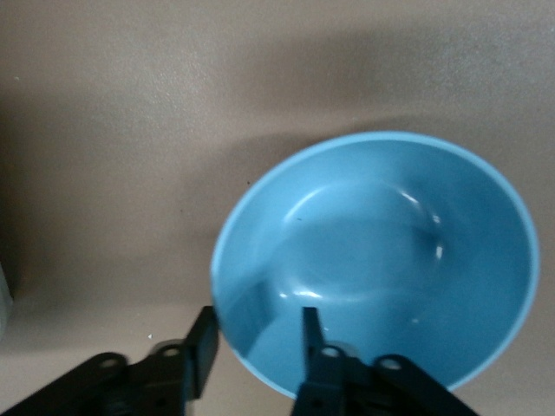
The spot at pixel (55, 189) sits 179 millimetres from the camera.
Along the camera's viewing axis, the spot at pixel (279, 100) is 162 millimetres out.
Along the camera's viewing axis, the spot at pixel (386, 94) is 160 millimetres out.
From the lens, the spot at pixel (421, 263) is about 174 millimetres away.
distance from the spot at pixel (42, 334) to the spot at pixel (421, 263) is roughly 235 millimetres
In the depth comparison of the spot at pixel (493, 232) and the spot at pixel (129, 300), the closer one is the spot at pixel (493, 232).
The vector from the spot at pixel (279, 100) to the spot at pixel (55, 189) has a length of 128 millimetres.
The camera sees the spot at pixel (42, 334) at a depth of 213 millimetres.
